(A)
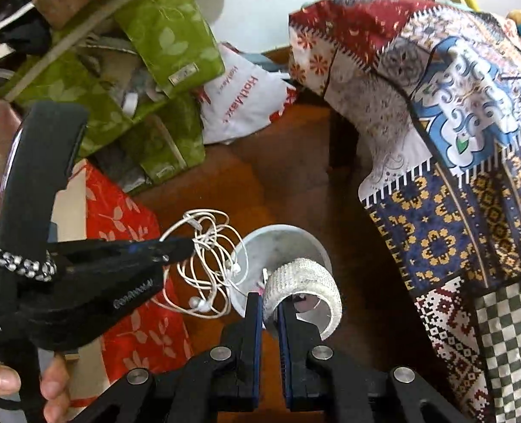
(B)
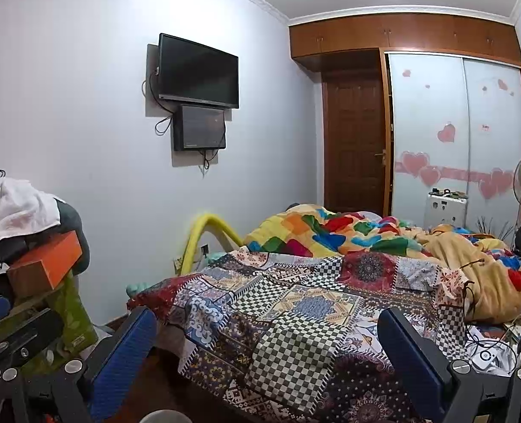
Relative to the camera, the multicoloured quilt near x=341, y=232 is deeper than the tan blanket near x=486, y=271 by 57.6 centimetres.
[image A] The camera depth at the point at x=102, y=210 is 48.9 centimetres.
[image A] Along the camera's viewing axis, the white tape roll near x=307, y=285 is 11.6 centimetres out.
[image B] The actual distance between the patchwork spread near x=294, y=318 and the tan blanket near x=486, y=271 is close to 75.3 centimetres.
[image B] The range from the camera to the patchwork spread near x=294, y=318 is 67.8 centimetres.
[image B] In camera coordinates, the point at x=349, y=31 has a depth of 219.7 centimetres.
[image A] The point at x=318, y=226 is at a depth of 67.3 centimetres.
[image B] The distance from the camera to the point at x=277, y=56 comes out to 240.9 centimetres.
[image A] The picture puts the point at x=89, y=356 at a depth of 30.1 centimetres.
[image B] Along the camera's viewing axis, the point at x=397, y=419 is 37.0 centimetres out.
